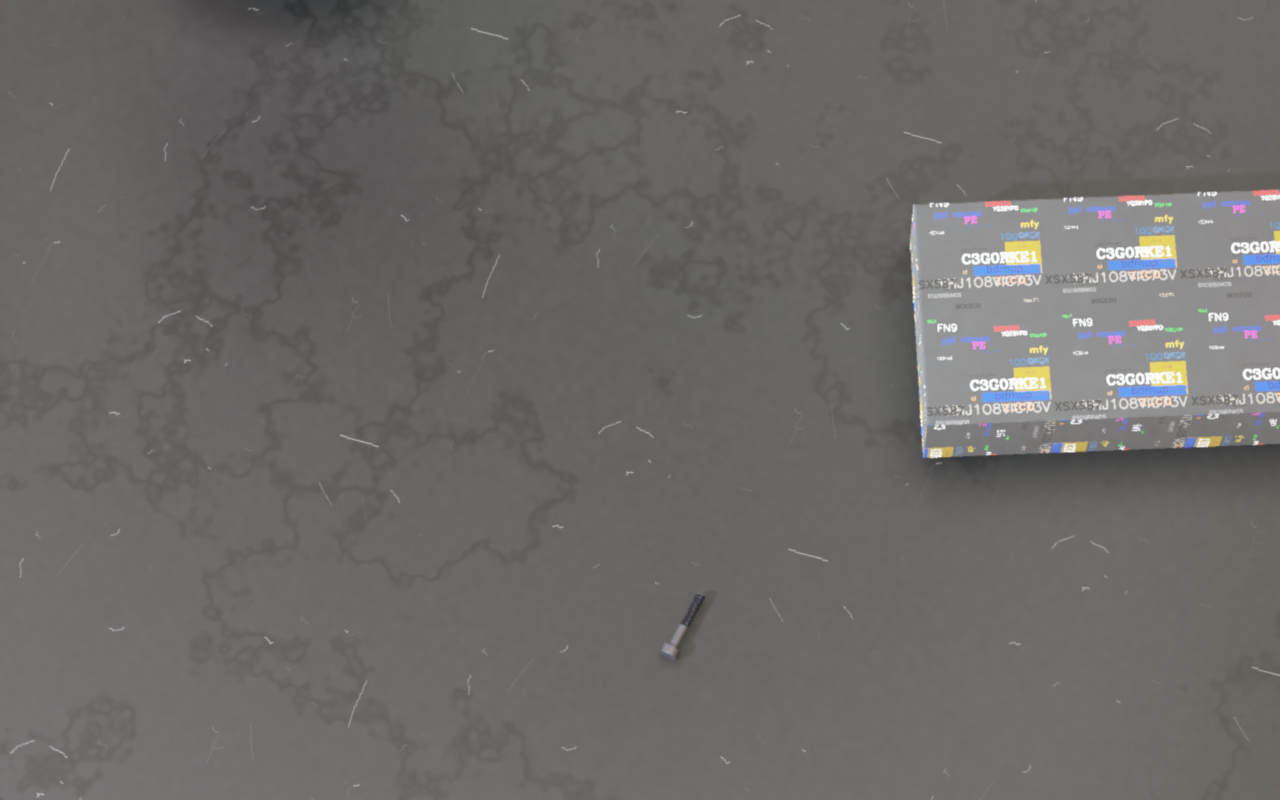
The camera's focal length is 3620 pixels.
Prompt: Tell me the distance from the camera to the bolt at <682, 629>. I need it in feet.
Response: Approximately 4.5 feet

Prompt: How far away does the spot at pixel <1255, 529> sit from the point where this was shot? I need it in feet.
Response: Approximately 4.5 feet

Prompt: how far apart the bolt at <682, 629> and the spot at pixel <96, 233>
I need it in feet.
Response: Approximately 0.9 feet

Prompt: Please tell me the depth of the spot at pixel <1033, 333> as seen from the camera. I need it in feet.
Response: Approximately 4.5 feet

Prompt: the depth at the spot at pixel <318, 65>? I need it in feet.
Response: Approximately 4.8 feet

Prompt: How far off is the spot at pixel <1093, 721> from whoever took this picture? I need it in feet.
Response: Approximately 4.4 feet

